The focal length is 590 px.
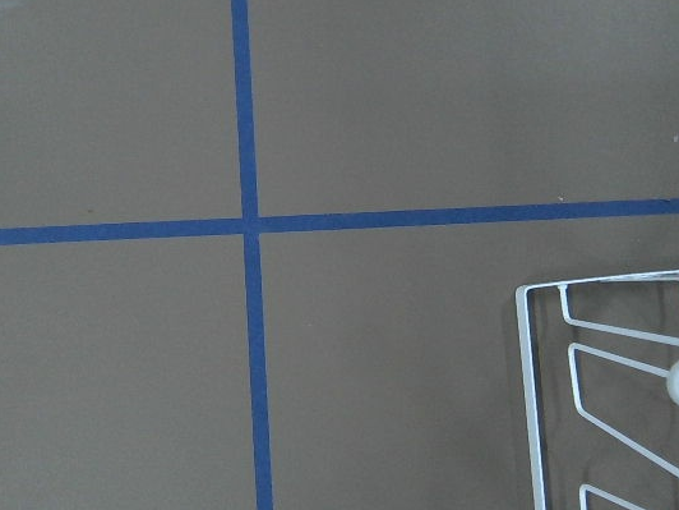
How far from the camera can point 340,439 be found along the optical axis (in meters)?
0.368

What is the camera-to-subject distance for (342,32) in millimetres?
381

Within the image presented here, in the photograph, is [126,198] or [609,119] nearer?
[126,198]

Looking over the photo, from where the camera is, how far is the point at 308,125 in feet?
1.236

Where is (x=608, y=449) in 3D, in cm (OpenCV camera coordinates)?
(17.2, 12.4, 37.9)

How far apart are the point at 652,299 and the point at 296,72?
0.270m

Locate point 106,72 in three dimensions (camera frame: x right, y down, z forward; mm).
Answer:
(-145, -114, 369)

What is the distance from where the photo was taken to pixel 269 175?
0.374 metres

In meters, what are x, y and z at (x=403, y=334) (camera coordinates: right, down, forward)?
(0.041, 0.050, 0.374)

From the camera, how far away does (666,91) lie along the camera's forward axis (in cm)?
39.5

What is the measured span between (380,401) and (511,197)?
6.08 inches

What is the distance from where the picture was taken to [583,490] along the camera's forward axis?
374 mm

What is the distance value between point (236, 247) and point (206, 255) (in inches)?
0.77

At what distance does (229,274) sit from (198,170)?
6.7 centimetres

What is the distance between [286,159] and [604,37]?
22.1 cm

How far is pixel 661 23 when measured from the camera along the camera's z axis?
397 millimetres

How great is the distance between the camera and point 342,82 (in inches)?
14.95

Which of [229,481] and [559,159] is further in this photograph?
[559,159]

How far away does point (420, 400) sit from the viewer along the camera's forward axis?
0.373 meters

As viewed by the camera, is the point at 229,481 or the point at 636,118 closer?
the point at 229,481

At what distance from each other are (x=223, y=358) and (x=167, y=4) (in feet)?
0.735
